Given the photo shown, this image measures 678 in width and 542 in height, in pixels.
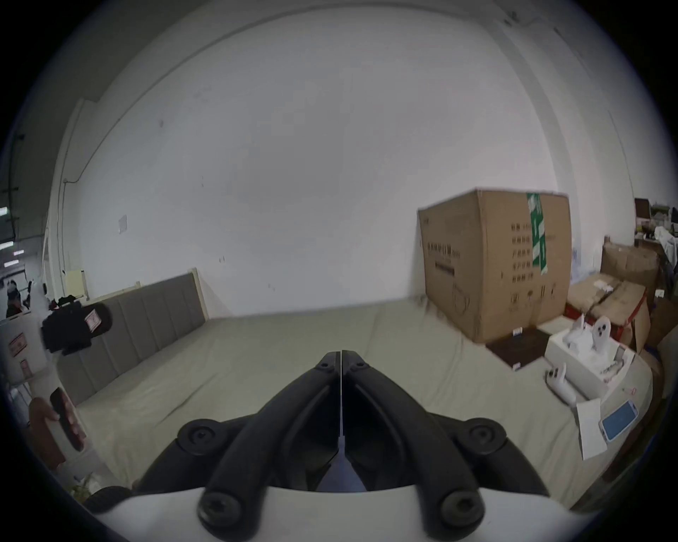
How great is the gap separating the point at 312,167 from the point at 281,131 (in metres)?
0.345

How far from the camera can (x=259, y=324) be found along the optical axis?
1055 mm

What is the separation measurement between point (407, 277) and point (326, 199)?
648mm

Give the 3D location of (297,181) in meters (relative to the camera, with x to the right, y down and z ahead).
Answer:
(-0.241, -0.522, 1.080)

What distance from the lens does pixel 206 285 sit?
123.8 centimetres

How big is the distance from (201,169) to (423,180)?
1.488m

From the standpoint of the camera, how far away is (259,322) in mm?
1080

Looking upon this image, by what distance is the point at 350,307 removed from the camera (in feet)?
3.731

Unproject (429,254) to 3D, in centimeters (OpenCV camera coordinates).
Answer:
(48.1, -9.1, 99.6)

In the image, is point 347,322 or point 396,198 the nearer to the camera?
point 347,322

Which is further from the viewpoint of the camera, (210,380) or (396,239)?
(396,239)

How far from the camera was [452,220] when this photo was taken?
663 millimetres

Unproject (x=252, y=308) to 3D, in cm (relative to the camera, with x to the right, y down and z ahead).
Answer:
(-57.0, 24.4, 123.4)

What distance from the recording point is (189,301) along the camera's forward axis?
109.0 centimetres

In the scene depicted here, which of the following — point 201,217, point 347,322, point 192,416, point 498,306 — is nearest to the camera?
point 192,416

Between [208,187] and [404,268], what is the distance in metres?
1.400

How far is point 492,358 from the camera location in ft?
1.481

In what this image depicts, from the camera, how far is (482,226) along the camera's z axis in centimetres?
48.2

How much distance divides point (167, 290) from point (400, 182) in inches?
59.82

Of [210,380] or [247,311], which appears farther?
[247,311]

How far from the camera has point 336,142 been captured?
102.0 cm

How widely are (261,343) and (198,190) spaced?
1152 mm

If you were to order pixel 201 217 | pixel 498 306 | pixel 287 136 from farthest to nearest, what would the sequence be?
pixel 201 217, pixel 287 136, pixel 498 306
